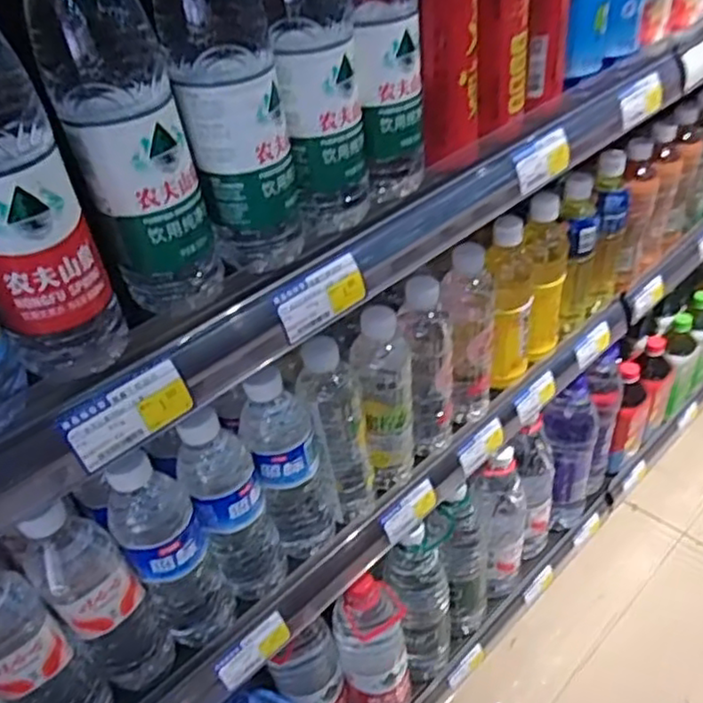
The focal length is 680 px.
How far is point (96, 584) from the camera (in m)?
0.52
